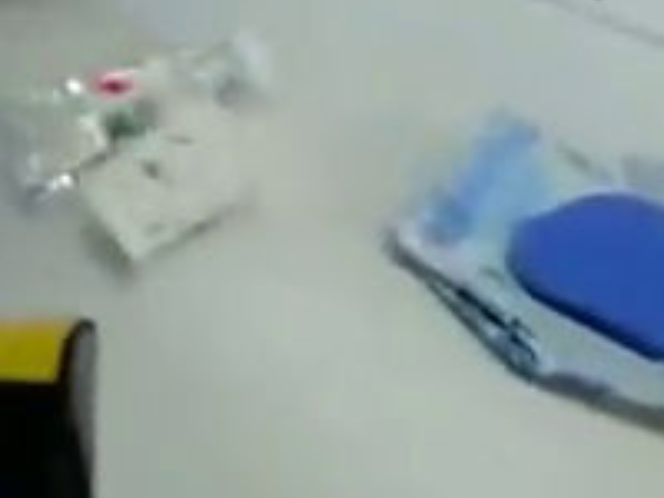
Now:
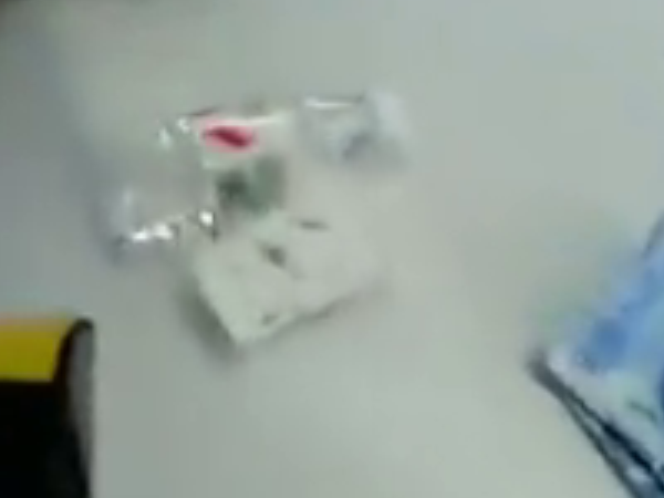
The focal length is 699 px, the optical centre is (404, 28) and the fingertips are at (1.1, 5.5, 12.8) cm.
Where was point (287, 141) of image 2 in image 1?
[161, 82]
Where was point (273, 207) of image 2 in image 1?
[150, 130]
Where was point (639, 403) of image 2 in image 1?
[489, 268]
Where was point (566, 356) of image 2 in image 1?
[416, 233]
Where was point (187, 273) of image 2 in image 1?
[88, 210]
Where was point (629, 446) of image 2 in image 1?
[480, 305]
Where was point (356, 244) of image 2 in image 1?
[221, 151]
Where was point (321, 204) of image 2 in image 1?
[191, 124]
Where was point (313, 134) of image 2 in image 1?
[185, 76]
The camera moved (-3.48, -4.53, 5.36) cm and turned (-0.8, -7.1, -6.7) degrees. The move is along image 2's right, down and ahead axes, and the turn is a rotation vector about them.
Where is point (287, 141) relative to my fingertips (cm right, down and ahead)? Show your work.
Same point in image 1: (161, 82)
Lens distortion: small
Corrected for the turn = (161, 82) rotated by (0.8, 7.1, 6.7) degrees = (251, 48)
Parallax in y = 48 - 141 = -93 px
Pixels from centre = 48 - 28 = 20 px
Depth = (focal length * move down - pixels from centre * move ahead) / parallax = (699 * (-4.53) - 20 * 5.36) / (-93) = (-3166.47 - 107.2) / (-93) = -3273.67 / (-93) = 35.2 cm
Right of the camera ~ -6.1 cm
Down from the camera ~ 5.8 cm
From the fingertips = (right, down, depth) - fingertips = (-6.1, 5.8, 35.2) - (1.1, 5.5, 12.8) = (-7.2, 0.3, 22.4) cm
Between the fingers? no
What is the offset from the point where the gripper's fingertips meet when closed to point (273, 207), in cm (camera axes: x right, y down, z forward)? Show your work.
Same point in image 1: (150, 130)
Lens distortion: large, but it mostly cancels out here
Corrected for the turn = (150, 130) rotated by (0.8, 7.1, 6.7) degrees = (235, 92)
Parallax in y = 92 - 207 = -115 px
Pixels from centre = 92 - 28 = 64 px
Depth = (focal length * move down - pixels from centre * move ahead) / parallax = (699 * (-4.53) - 64 * 5.36) / (-115) = (-3166.47 - 343.04) / (-115) = -3509.51 / (-115) = 30.5 cm
Right of the camera ~ -5.9 cm
Down from the camera ~ 8.1 cm
From the fingertips = (right, down, depth) - fingertips = (-5.9, 8.1, 30.5) - (1.1, 5.5, 12.8) = (-7.0, 2.6, 17.7) cm
Between the fingers? no
